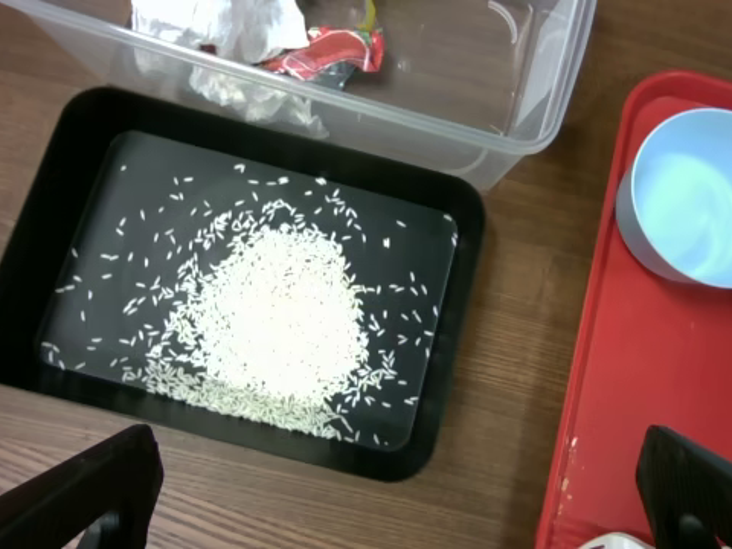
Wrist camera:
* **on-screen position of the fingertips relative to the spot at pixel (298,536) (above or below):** Above
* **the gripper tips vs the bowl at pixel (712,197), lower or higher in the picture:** Lower
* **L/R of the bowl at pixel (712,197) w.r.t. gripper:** Right
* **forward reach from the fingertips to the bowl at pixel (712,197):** 27.9 centimetres
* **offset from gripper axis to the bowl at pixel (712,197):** Right: 22.7 centimetres, down: 3.5 centimetres
